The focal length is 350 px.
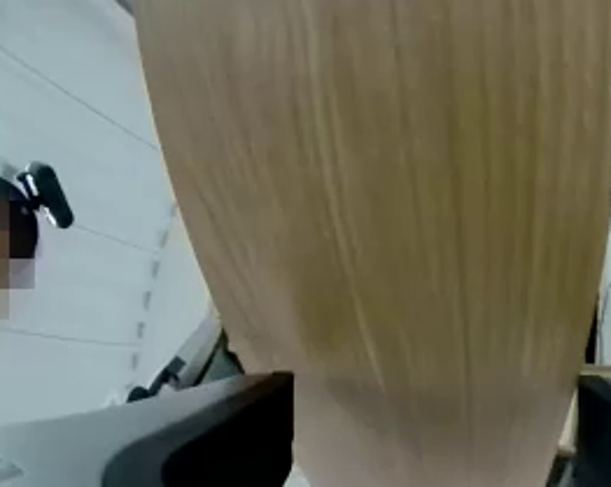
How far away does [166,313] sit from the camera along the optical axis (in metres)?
2.79

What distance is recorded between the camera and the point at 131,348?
2.77m

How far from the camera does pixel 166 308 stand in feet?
9.17

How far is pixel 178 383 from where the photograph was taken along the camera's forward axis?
0.35 m

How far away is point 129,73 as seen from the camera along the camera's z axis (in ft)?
8.08

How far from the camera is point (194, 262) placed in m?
2.88

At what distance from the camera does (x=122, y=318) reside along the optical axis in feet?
8.84

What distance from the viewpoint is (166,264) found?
290.8cm
